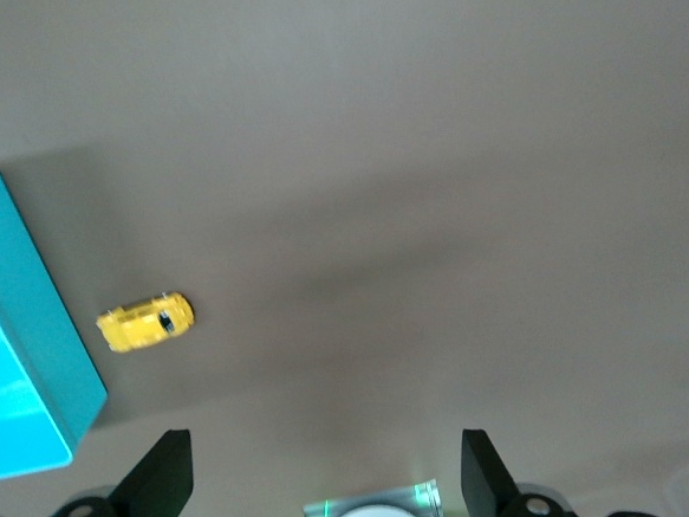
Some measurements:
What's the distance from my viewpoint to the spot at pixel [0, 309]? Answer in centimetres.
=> 43.0 cm.
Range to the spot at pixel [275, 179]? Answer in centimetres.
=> 48.7 cm.
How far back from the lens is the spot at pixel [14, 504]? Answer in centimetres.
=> 64.8 cm.
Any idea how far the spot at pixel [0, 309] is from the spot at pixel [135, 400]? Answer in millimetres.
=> 213 mm.
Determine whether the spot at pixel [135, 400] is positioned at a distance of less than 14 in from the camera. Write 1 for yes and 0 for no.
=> 0
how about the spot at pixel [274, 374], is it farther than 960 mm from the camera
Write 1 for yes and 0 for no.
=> 0
